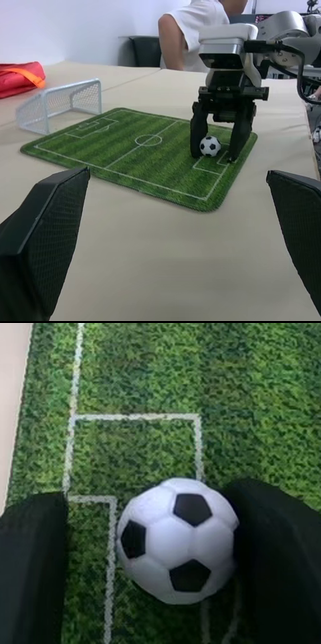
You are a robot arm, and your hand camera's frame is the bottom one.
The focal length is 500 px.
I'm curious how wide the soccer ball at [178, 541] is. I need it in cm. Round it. Probably around 2 centimetres.
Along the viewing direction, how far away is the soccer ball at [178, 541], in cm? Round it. Maybe 8 centimetres.
